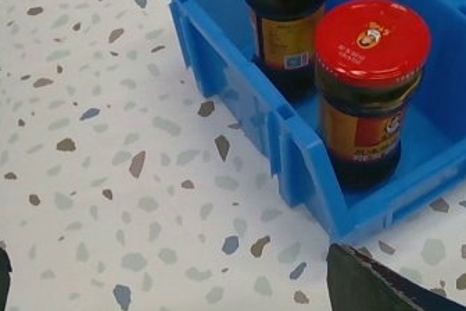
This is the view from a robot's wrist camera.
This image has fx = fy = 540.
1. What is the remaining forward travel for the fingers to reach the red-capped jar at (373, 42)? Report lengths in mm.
179 millimetres.
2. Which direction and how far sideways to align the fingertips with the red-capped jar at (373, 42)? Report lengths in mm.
110 millimetres to the right.
